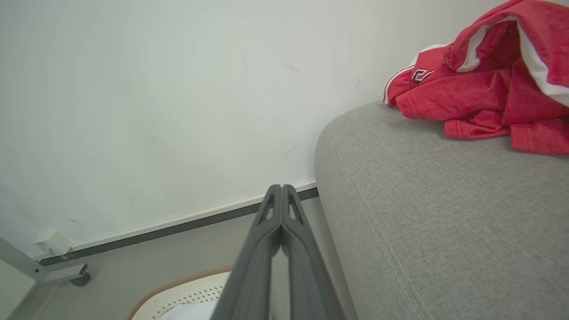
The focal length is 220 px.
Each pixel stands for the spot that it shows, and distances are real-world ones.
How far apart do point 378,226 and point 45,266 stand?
50.22 inches

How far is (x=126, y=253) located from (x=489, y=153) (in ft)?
3.533

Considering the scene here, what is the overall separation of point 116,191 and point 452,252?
87.8 cm

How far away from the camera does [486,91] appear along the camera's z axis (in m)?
0.233

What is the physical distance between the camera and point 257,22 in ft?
1.564

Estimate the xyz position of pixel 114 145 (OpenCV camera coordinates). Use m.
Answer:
(-0.491, -0.094, 0.619)

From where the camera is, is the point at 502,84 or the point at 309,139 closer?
the point at 502,84

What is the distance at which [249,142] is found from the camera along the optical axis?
0.642m

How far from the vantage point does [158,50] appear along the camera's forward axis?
0.495 meters

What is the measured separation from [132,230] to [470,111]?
39.95 inches

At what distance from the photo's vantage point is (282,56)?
51.9 cm

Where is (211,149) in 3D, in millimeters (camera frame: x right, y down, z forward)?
(-212, -84, 648)

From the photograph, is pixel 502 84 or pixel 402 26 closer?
pixel 502 84

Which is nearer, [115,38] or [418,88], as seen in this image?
[418,88]

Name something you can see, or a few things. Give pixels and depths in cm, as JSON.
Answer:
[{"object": "skirting board", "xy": [177, 224], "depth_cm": 79.7}, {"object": "clothing", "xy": [484, 89], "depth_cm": 23.4}]

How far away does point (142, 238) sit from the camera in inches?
33.02

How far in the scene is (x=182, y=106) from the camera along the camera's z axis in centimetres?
57.1

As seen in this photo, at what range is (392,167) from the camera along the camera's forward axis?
28.0cm
